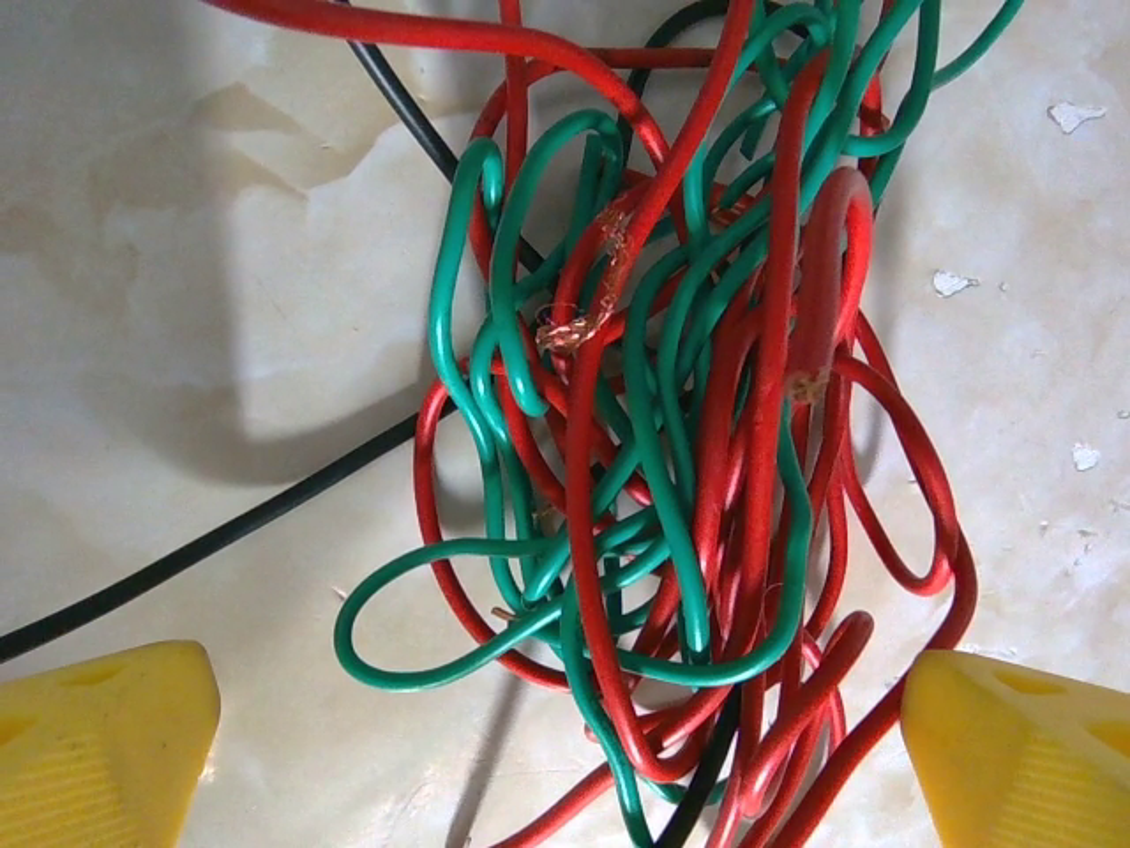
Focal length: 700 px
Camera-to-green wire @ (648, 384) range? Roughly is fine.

10 centimetres

